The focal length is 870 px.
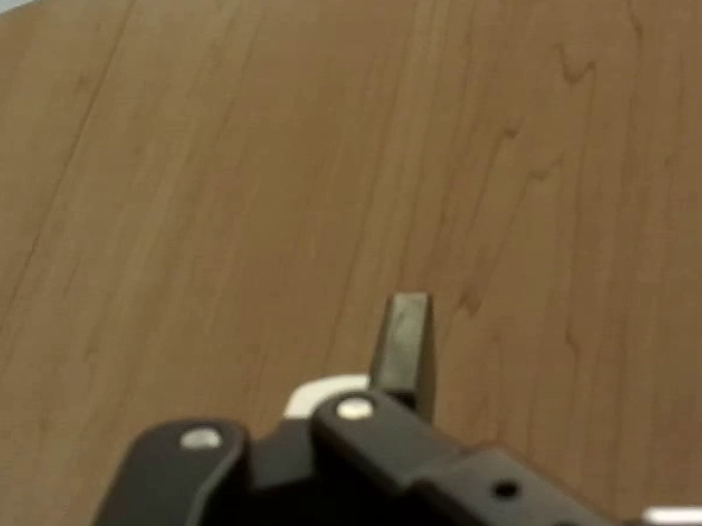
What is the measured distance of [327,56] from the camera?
304 mm

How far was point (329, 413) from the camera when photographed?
116mm

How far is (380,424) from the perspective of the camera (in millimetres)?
114

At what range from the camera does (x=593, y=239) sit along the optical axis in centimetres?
19.4

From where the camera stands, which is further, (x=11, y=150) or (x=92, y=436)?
(x=11, y=150)

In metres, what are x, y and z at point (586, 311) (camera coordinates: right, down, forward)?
(0.052, 0.011, 0.189)

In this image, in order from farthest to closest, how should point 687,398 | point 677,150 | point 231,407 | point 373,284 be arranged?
point 231,407
point 373,284
point 677,150
point 687,398

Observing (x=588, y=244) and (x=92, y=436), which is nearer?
(x=588, y=244)

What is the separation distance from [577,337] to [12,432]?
247 millimetres

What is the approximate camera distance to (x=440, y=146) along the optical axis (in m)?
0.24

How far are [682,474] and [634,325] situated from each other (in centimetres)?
3.3

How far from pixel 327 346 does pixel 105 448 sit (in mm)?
102

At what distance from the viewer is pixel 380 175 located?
0.847 ft

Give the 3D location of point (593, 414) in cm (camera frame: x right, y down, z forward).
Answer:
(5.1, 3.2, 17.8)

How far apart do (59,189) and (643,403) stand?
12.31 inches

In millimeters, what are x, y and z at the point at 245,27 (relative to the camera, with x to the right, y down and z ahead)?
(-40, -92, 353)

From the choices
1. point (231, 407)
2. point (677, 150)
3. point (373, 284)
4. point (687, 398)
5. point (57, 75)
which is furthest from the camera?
point (57, 75)

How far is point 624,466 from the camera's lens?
0.17 m

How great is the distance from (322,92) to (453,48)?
0.06m

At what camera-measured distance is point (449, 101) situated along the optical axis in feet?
0.81

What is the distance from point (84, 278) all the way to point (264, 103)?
0.10 metres

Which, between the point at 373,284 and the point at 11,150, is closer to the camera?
the point at 373,284

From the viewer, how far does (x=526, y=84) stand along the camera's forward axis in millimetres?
228
